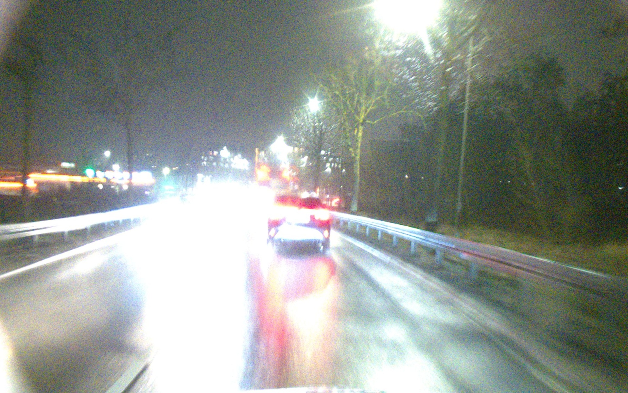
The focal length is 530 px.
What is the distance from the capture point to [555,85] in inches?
1495

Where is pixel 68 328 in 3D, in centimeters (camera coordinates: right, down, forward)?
(-284, 145, 597)

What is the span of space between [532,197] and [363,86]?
9.49 meters

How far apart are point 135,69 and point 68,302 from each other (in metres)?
19.2

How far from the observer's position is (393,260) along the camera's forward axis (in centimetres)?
1230

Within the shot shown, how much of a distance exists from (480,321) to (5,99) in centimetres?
1249

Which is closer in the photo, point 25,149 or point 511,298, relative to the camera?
point 511,298

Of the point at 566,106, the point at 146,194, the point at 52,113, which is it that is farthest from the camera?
the point at 146,194

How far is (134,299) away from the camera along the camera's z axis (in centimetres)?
761

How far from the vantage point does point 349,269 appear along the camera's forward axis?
10700 mm

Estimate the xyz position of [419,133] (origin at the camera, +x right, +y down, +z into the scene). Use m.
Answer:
(11.19, -6.36, 58.99)

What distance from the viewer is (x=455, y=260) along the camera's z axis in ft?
39.2

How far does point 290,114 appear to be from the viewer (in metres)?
38.5

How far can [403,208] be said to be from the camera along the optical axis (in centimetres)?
4037

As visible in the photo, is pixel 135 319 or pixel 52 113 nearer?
pixel 135 319

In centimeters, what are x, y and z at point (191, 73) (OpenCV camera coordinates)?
(-633, -567, 2626)

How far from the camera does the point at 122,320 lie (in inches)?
254

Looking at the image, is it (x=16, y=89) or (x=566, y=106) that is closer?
(x=16, y=89)

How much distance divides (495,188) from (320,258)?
79.4ft

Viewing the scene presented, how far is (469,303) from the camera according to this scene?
24.2 ft

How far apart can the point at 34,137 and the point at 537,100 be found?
33.2 metres

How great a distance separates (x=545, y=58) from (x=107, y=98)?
19.3 metres

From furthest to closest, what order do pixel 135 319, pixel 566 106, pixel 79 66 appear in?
pixel 566 106 > pixel 79 66 > pixel 135 319
